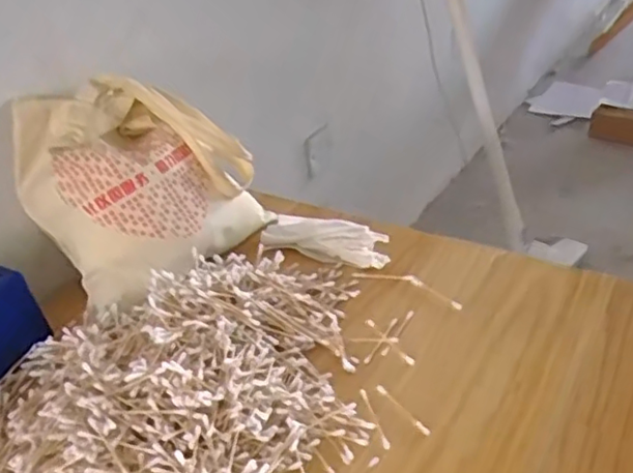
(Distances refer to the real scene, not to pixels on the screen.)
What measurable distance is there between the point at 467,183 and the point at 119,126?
3.850 feet

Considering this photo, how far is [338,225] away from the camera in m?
0.824

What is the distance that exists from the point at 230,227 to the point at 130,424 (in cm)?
30.7

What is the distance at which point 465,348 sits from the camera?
2.205 ft

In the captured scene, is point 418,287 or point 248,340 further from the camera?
point 418,287

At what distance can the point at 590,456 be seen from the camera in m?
0.532

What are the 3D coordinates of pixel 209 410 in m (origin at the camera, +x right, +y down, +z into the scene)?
(-0.094, 0.154, 0.578)

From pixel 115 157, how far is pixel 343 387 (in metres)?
0.358

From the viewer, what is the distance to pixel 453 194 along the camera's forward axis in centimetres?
180.9

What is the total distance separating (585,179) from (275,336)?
4.546 feet

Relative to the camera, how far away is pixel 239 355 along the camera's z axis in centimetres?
64.9

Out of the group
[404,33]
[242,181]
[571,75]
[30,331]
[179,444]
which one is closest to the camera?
[179,444]

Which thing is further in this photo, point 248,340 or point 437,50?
point 437,50

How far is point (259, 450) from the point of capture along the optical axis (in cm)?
56.7

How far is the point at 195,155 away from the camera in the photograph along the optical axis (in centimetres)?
81.0

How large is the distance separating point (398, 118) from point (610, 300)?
2.588ft

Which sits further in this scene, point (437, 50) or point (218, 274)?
point (437, 50)

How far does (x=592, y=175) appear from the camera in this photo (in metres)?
1.822

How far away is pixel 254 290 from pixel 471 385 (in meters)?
0.246

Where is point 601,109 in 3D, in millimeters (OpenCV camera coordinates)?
(848, -379, 1945)

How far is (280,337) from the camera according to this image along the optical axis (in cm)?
68.6

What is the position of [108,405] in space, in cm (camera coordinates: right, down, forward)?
(-18.8, 15.2, 58.8)

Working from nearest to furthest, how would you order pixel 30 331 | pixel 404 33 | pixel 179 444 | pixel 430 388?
pixel 179 444 < pixel 430 388 < pixel 30 331 < pixel 404 33
